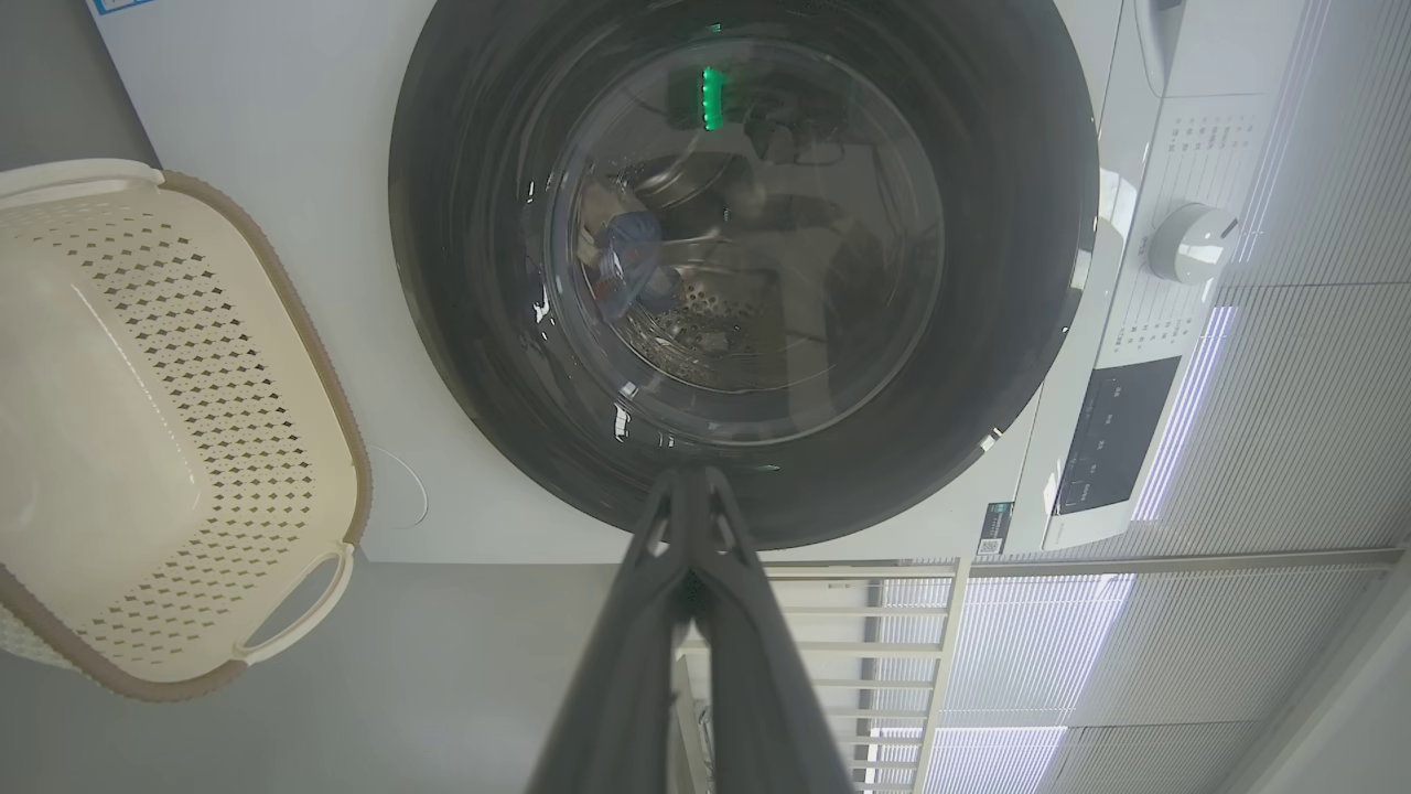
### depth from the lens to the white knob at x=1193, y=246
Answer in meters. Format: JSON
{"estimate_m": 0.355}

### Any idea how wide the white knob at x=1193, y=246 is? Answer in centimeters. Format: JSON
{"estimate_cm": 5.1}

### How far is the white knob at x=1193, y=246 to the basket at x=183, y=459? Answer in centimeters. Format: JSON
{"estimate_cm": 77.5}

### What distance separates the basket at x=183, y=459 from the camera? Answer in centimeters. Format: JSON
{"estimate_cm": 41.1}

